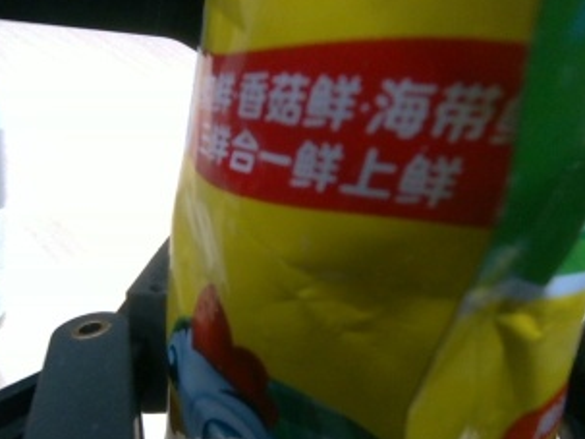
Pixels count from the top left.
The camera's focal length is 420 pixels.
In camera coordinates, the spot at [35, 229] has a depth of 254 mm.
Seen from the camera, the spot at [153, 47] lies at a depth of 622 mm.
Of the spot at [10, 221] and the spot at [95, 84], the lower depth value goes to the spot at [10, 221].
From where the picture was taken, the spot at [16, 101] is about 365 mm away.
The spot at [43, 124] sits 351 mm from the camera.
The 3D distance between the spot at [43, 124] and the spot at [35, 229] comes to 140 mm.
